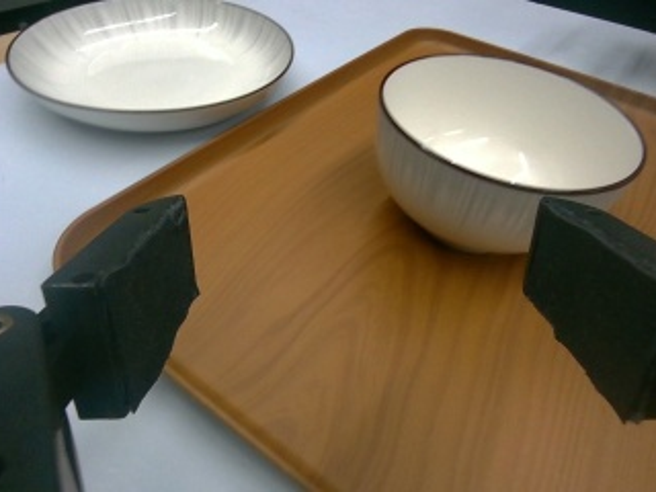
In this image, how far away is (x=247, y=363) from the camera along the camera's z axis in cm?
17.1

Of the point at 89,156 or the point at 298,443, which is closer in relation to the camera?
the point at 298,443

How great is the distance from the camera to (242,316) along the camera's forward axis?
0.186m

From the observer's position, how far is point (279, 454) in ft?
0.487

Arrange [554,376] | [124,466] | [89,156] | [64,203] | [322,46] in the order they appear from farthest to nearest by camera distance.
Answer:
[322,46] → [89,156] → [64,203] → [554,376] → [124,466]

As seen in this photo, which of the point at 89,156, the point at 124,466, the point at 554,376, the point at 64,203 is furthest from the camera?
the point at 89,156

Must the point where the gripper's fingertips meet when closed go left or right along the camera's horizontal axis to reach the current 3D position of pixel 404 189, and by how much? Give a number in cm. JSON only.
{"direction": "right", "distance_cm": 2.3}

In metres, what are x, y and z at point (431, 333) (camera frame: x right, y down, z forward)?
(0.044, 0.037, 0.187)

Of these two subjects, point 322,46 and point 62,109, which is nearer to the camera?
point 62,109

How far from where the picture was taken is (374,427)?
0.515ft

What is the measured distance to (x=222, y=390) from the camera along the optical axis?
0.532 ft

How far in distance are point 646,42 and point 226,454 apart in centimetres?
56.1

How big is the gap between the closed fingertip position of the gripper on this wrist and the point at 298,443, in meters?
0.079

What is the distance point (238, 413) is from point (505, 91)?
0.208 m

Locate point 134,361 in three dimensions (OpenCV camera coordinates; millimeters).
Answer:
(-33, 20, 76)

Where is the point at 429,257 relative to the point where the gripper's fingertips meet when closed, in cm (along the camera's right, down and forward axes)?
(3.9, 0.3, 10.7)

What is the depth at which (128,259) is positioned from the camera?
75mm

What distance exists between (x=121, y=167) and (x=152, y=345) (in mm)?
202

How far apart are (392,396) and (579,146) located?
156mm

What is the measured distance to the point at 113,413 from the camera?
0.074m

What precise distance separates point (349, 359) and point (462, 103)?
15.4cm

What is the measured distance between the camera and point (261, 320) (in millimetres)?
185

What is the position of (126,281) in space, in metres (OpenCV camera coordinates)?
(-0.034, 0.006, 0.074)

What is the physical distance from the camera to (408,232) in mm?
229

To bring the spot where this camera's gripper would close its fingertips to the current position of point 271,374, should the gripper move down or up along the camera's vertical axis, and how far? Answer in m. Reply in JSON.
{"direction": "down", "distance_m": 0.047}

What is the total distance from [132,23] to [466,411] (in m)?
0.354

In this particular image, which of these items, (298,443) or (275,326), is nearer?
(298,443)
